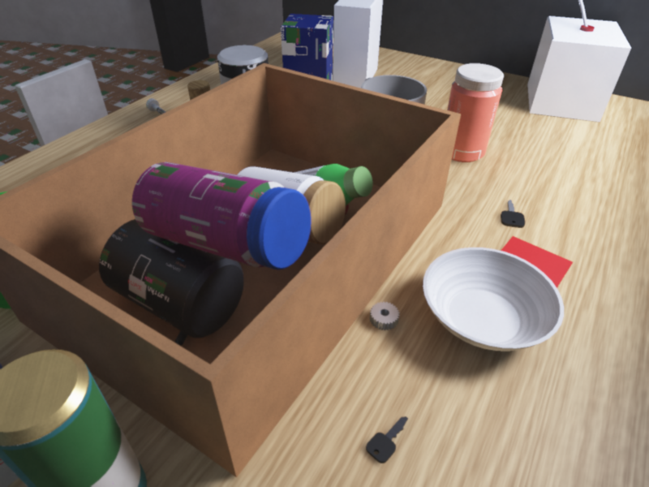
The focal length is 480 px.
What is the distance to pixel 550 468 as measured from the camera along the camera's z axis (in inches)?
13.39

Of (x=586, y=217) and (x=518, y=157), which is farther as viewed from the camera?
(x=518, y=157)

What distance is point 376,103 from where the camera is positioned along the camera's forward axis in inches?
21.16

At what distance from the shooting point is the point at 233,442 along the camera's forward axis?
308mm

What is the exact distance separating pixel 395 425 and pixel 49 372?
0.24 m

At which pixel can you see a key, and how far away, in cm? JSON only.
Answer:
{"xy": [385, 441], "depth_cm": 35.1}

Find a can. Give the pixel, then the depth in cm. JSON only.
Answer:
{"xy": [172, 279], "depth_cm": 38.2}

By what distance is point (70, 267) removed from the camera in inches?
17.94

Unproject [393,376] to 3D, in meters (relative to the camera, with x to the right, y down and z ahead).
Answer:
(0.057, 0.111, 0.397)

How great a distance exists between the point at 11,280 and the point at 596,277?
534 millimetres

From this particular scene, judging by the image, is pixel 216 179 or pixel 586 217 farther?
pixel 586 217

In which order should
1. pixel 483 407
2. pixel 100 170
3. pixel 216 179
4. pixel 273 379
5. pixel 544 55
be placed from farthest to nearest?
1. pixel 544 55
2. pixel 100 170
3. pixel 483 407
4. pixel 216 179
5. pixel 273 379

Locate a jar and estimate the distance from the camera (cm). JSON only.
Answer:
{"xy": [223, 213], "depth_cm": 32.7}

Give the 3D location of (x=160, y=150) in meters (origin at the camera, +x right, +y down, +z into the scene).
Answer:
(-0.172, -0.097, 0.498)

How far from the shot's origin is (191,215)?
34.4cm

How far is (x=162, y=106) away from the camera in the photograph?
2.550 ft

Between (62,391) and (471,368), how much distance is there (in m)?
0.31

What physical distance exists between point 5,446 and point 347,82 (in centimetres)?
74.0

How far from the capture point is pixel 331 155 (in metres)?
0.62

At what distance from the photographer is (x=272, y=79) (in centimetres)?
59.9
